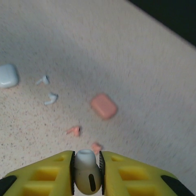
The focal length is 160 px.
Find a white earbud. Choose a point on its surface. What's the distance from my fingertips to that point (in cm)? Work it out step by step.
Where the fingertips would meet: at (87, 159), depth ≈ 9.3 cm
White earbud: at (85, 175), depth ≈ 8.1 cm
Ahead = object depth - fingertip depth = 8.1 - 9.3 = -1.2 cm
Right of the fingertips ≈ -0.1 cm
Down from the fingertips ≈ 0.4 cm
Total distance = √(ahead² + right² + down²) = √((-1.2)² + (-0.1)² + 0.4²) = 1.3 cm
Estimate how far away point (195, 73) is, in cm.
47.2
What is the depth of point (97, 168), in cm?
8.5
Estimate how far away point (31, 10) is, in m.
0.49
